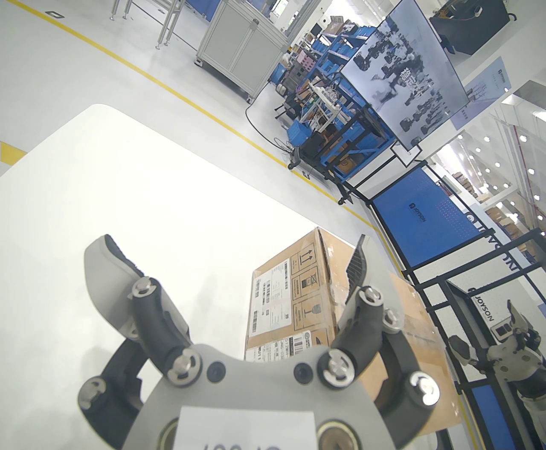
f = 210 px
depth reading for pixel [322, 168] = 2.91 m
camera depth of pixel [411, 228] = 3.09 m
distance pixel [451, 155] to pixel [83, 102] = 4.86 m
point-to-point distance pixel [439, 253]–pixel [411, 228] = 0.56 m
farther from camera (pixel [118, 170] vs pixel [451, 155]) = Pixel [451, 155]
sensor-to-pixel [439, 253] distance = 2.66 m
